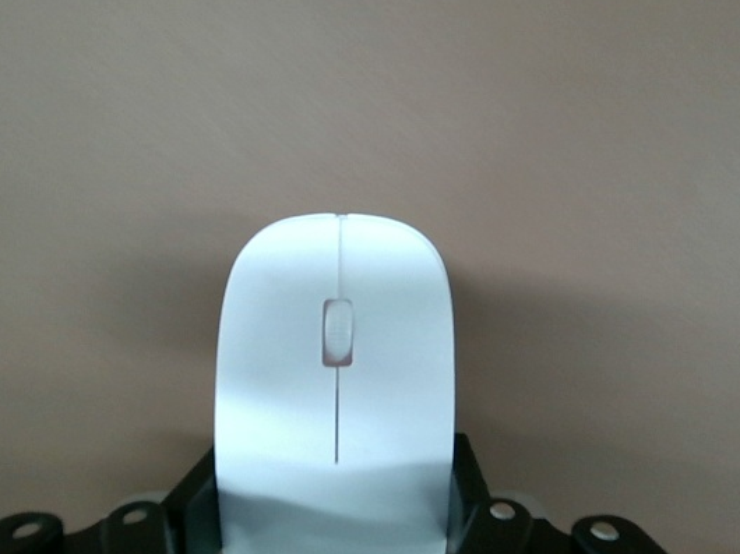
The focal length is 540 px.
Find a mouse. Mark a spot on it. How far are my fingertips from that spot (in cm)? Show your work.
Where the fingertips would meet: at (340, 460), depth: about 16.4 cm
Mouse: at (334, 381), depth: about 12.6 cm
Forward = object depth - fingertip depth = 12.6 - 16.4 = -3.8 cm
Right of the fingertips: about 0.1 cm
Down from the fingertips: about -3.3 cm
Straight-line distance = sqrt(forward^2 + right^2 + down^2) = sqrt((-3.8)^2 + 0.1^2 + (-3.3)^2) = 5.0 cm
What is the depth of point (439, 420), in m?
0.128
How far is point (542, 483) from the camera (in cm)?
20.0
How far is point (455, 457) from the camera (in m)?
0.138
